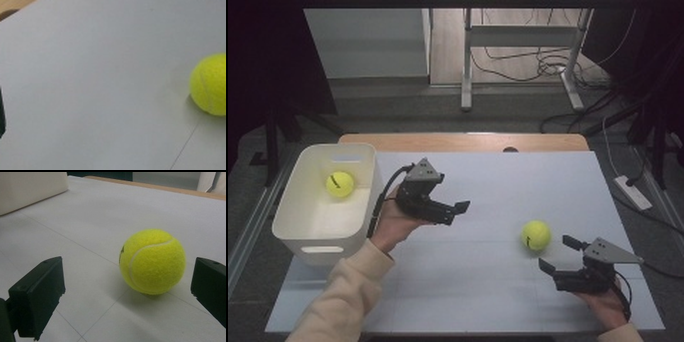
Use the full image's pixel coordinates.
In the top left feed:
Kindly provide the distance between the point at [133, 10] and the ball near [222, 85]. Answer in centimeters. 21.9
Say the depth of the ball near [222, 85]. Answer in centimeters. 27.3
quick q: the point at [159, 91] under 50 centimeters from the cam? Yes
